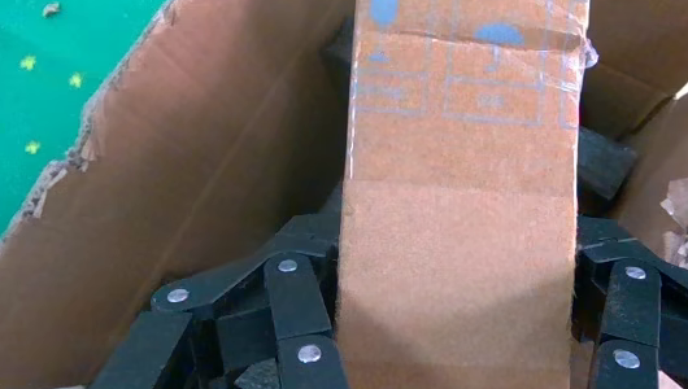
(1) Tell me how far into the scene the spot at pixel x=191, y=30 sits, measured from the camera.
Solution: approx. 33.4 centimeters
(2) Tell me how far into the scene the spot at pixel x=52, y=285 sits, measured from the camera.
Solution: approx. 34.9 centimeters
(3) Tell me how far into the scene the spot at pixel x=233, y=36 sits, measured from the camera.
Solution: approx. 36.9 centimeters
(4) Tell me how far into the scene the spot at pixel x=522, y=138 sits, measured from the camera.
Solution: approx. 11.7 centimeters
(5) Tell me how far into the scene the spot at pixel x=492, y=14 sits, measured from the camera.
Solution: approx. 11.7 centimeters
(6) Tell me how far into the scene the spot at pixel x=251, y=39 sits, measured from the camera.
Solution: approx. 38.5 centimeters
